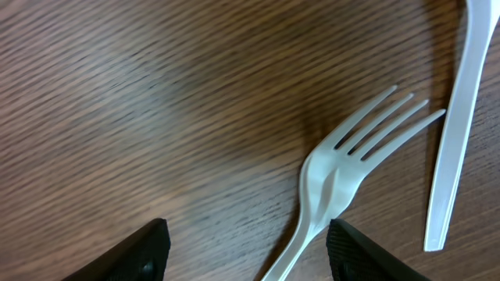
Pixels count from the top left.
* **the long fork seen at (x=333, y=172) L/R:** Right.
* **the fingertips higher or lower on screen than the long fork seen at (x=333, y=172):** Lower.
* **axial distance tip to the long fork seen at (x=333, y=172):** 0.019 m.
